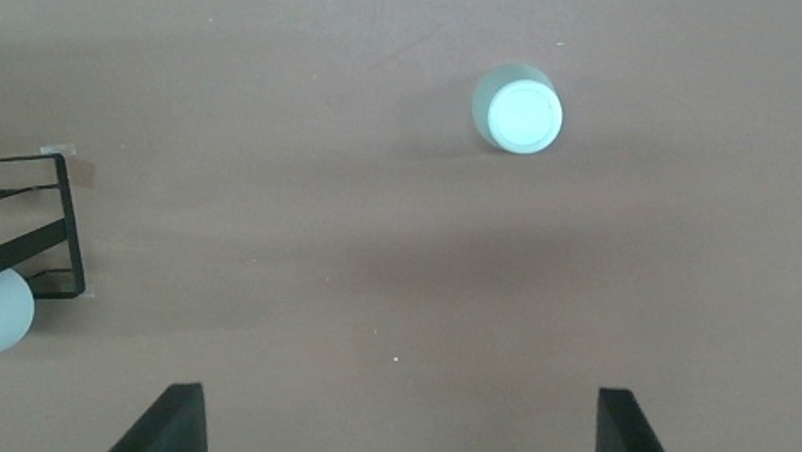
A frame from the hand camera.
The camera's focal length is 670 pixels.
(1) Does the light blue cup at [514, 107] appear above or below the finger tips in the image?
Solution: The light blue cup at [514, 107] appears above the finger tips in the image.
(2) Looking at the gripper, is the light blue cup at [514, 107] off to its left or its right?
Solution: From what I can see, right.
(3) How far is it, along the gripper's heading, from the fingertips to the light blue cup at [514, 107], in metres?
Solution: Close to 0.340 m.
